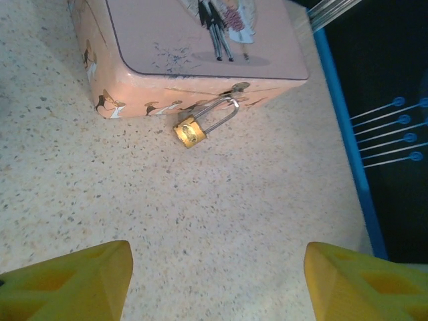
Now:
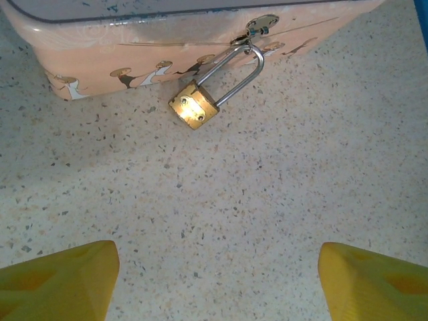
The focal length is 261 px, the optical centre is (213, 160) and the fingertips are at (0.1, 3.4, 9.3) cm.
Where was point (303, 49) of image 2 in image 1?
[258, 103]
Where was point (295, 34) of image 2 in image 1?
[256, 94]
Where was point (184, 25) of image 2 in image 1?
[201, 82]
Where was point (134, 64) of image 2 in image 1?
[162, 100]
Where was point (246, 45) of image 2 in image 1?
[228, 97]
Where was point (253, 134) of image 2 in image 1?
[225, 157]
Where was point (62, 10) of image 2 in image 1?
[147, 68]
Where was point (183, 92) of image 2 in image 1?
[185, 122]
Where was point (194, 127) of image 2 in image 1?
[188, 146]
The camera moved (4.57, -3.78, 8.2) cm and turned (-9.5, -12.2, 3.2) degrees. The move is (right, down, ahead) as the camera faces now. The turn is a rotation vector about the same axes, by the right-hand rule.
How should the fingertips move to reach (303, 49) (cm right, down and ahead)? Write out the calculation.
In image 1: (258, 103)
Lens distortion: small, but the parallax is too slight for a reliable depth
Depth by eye ~ 24.6 cm
Right of the camera = (x - centre x) * depth / focal length = (303 - 213) * 24.6 / 261 = 8.5 cm
Down from the camera = (y - centre y) * depth / focal length = (49 - 160) * 24.6 / 261 = -10.5 cm
Offset = (right, down, depth) - fingertips = (8.5, -10.5, 24.6) - (0.1, 3.4, 9.3) = (8.4, -13.9, 15.3) cm
Between the fingers? no
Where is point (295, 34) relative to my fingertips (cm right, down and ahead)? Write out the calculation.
In image 1: (256, 94)
Lens distortion: small, but the parallax is too slight for a reliable depth
Depth by eye ~ 19.5 cm
Right of the camera = (x - centre x) * depth / focal length = (295 - 213) * 19.5 / 261 = 6.1 cm
Down from the camera = (y - centre y) * depth / focal length = (34 - 160) * 19.5 / 261 = -9.4 cm
Offset = (right, down, depth) - fingertips = (6.1, -9.4, 19.5) - (0.1, 3.4, 9.3) = (6.0, -12.8, 10.2) cm
Between the fingers? no
